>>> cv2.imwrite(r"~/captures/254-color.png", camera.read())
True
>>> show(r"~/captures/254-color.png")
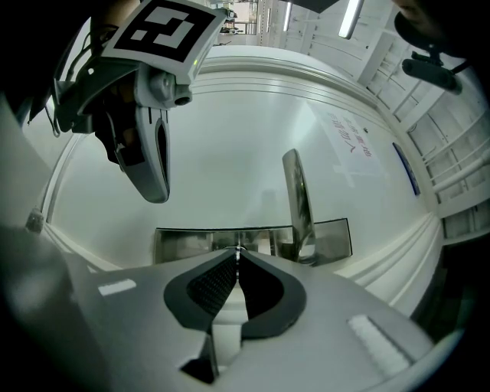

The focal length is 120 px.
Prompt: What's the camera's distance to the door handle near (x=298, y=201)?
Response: 118 mm.

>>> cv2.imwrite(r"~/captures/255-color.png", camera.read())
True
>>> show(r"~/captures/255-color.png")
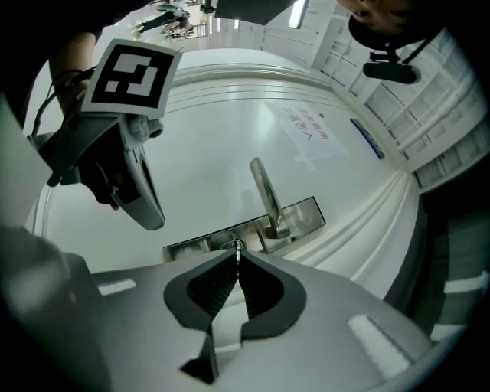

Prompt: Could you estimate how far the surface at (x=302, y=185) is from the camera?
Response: 257 mm.

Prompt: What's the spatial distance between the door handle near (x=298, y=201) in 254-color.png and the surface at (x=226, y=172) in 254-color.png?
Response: 130 mm.

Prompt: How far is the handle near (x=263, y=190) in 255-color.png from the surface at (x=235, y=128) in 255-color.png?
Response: 231 mm.

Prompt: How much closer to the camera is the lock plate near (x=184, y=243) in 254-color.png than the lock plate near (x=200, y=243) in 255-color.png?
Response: 38 mm.

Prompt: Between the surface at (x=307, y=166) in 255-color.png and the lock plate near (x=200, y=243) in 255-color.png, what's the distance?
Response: 307 mm.

